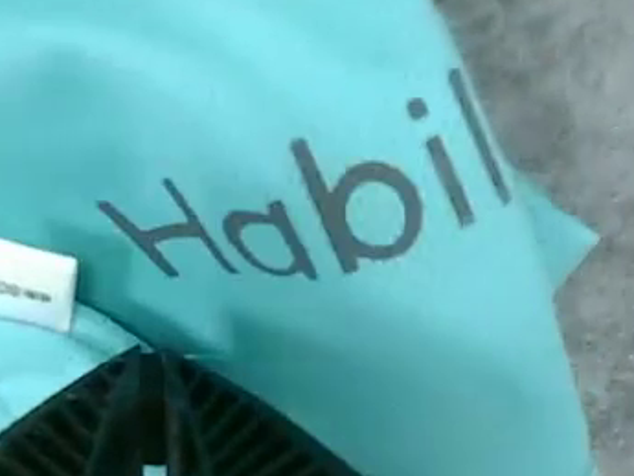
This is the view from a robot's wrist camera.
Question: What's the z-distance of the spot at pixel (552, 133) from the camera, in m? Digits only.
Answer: 0.15

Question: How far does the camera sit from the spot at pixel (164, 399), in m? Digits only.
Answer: 0.12

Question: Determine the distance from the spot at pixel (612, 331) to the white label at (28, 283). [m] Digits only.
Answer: 0.11

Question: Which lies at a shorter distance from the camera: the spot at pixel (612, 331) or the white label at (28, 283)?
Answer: white label at (28, 283)

